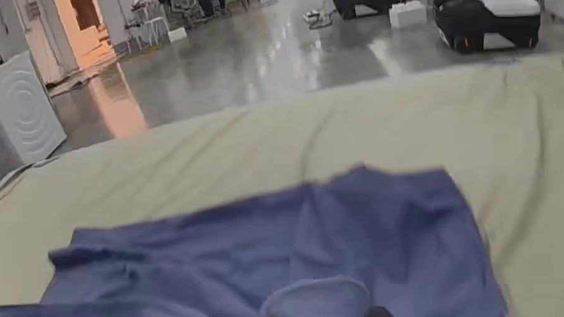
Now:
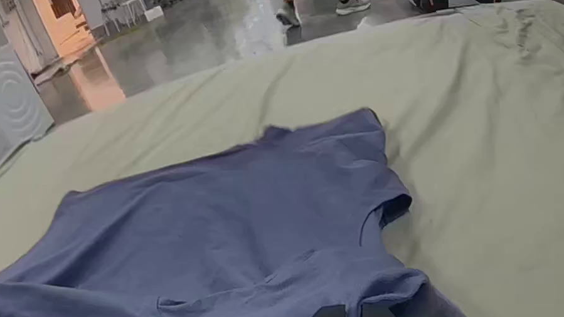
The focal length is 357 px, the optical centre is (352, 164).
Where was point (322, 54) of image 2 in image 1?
[369, 103]
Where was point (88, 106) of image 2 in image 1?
[105, 124]
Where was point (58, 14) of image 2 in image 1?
[82, 25]
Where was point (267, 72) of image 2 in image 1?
[305, 121]
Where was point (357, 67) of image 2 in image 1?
[415, 125]
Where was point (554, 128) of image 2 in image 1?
out of view
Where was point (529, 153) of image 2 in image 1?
out of view
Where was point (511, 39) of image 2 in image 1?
out of view
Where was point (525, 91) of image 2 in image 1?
out of view
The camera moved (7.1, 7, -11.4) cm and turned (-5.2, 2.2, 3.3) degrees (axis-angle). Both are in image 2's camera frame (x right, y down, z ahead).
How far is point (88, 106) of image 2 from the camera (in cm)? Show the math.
Match in image 1: (105, 124)
Lens distortion: too large to triangulate
Depth ~ 251.7 cm
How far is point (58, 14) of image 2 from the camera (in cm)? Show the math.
Match in image 1: (82, 25)
Lens distortion: too large to triangulate
Depth ~ 558.4 cm
